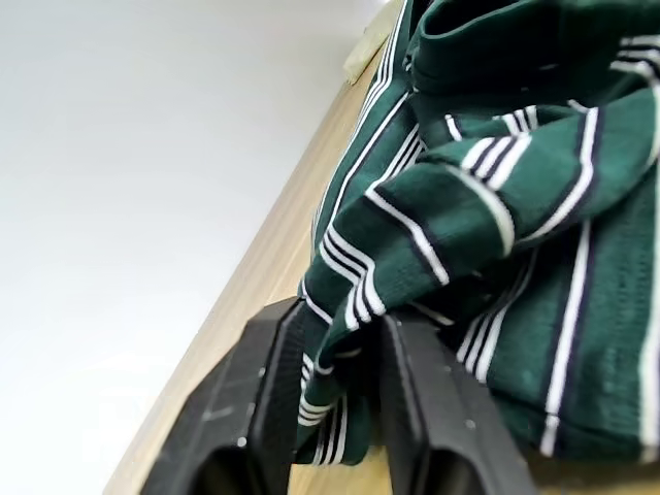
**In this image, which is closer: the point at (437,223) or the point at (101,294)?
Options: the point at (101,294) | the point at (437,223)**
the point at (437,223)

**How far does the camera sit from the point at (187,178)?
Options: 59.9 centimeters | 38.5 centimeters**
59.9 centimeters

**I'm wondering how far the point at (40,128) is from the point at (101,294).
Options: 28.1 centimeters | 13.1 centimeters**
28.1 centimeters

